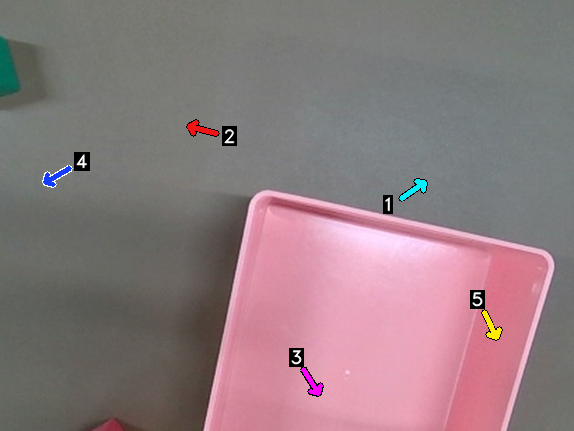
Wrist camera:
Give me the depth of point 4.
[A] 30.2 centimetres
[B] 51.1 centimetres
[B]
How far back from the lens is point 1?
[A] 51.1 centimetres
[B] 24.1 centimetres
[A]
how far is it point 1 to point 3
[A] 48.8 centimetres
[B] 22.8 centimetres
[B]
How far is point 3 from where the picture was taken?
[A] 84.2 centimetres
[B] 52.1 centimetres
[B]
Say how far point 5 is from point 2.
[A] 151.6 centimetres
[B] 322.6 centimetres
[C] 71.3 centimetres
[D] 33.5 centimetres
[D]
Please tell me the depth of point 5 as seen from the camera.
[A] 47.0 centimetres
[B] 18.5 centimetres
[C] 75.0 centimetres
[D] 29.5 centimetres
[A]
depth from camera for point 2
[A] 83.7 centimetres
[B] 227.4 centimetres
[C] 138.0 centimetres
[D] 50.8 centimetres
[D]
